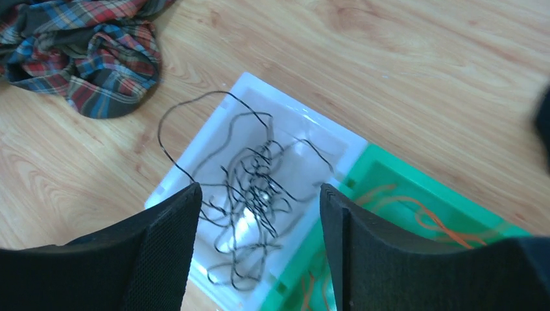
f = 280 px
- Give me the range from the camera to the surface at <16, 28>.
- 312 millimeters
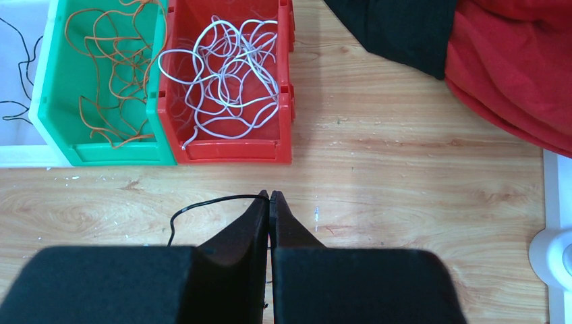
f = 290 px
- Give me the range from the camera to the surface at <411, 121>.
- 313 millimeters
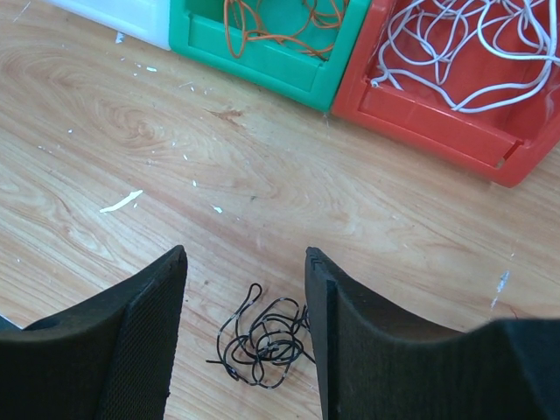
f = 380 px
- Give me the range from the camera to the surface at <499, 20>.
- 260 millimeters
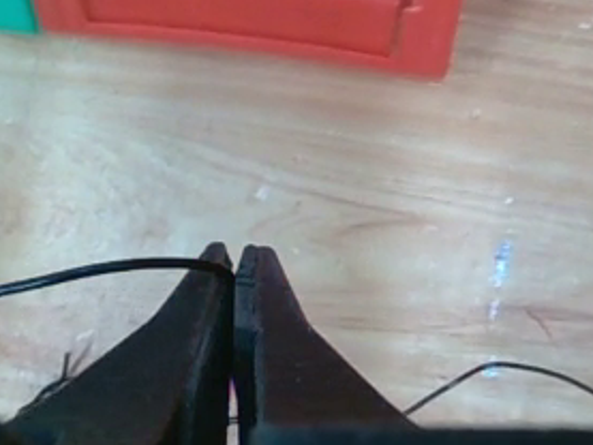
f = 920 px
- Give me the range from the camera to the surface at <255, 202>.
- 291 millimeters
